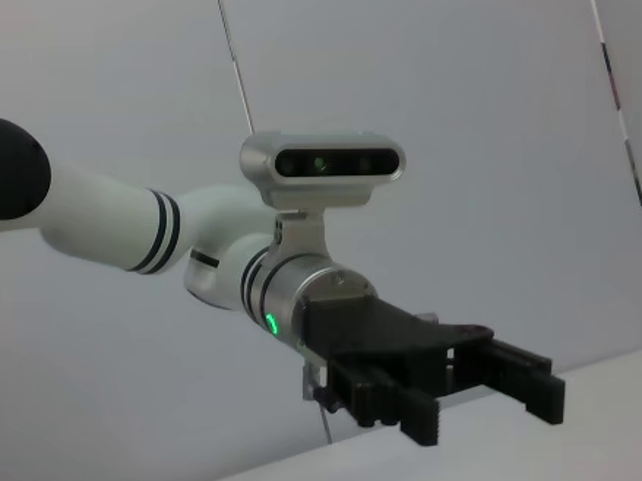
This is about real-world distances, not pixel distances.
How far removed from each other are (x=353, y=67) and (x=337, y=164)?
452mm

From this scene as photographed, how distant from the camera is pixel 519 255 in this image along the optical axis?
0.970m

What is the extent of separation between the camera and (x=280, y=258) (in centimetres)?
51.8

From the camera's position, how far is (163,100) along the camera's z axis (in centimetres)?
89.3

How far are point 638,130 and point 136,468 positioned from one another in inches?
24.78

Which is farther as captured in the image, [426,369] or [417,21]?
[417,21]

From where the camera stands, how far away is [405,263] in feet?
3.111

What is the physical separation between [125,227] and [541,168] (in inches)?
23.13

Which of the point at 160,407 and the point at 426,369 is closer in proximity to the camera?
the point at 426,369

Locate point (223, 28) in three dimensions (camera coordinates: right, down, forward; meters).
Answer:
(-0.101, -0.219, 0.903)

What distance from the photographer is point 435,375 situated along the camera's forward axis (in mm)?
425

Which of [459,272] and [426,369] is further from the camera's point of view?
[459,272]

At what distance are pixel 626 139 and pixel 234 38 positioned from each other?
440 millimetres

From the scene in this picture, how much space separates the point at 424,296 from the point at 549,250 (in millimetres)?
147

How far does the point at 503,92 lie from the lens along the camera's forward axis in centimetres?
95.7

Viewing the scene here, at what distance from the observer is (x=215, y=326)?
912 millimetres

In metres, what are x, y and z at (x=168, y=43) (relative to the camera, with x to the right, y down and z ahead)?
(-0.155, -0.202, 0.893)

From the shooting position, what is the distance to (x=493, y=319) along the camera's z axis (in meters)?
0.967

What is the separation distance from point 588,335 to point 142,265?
2.007ft

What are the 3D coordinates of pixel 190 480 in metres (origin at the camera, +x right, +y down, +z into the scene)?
(-0.132, 0.242, 0.905)

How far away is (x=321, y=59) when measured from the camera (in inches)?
36.27
